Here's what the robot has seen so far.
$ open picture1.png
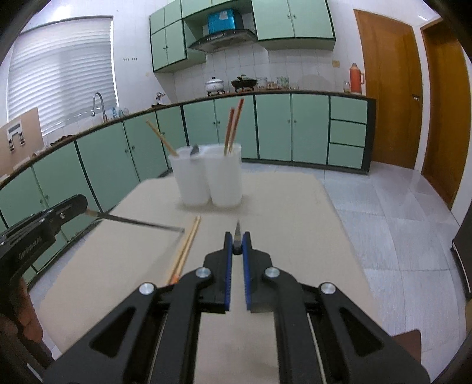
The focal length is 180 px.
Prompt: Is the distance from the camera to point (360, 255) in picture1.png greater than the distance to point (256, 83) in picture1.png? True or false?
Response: false

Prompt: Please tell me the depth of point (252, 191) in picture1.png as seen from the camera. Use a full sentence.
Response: The image puts point (252, 191) in picture1.png at a depth of 44.7 cm.

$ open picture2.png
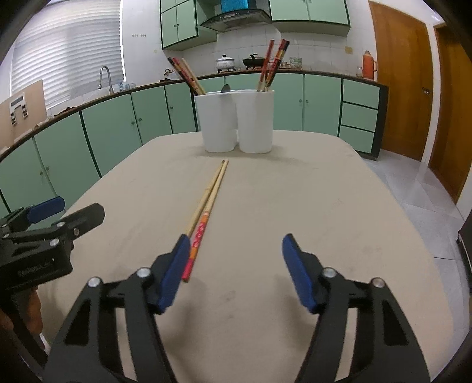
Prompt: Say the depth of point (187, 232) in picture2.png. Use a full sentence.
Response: From where the picture was taken, point (187, 232) in picture2.png is about 18.3 cm away.

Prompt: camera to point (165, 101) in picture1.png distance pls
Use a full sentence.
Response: Point (165, 101) in picture1.png has a depth from the camera of 226.4 cm.

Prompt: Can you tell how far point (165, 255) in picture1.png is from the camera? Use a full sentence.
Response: The depth of point (165, 255) in picture1.png is 28.7 cm.

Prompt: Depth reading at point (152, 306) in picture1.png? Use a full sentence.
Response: The estimated depth of point (152, 306) in picture1.png from the camera is 5.4 cm.

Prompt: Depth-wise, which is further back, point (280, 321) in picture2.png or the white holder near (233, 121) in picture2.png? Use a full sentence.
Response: Between point (280, 321) in picture2.png and the white holder near (233, 121) in picture2.png, the object deeper in the scene is the white holder near (233, 121) in picture2.png.

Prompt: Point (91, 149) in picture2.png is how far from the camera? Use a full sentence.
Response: The distance from the camera to point (91, 149) in picture2.png comes out to 103.8 cm.

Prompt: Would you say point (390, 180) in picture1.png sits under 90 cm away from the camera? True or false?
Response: false

